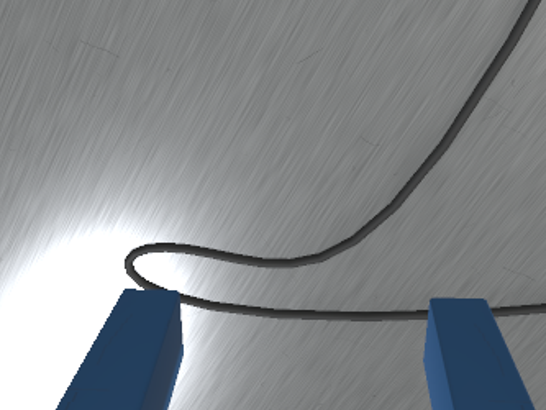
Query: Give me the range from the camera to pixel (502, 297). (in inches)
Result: Approximately 10.3 inches.
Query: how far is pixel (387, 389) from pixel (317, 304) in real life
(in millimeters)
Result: They're about 50 millimeters apart.
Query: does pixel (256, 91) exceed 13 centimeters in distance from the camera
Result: Yes.
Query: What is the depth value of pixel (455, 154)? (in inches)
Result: Close to 9.3 inches.
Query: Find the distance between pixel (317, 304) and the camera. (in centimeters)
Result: 27.2 centimeters from the camera.
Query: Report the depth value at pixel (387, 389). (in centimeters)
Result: That's 28.9 centimeters.
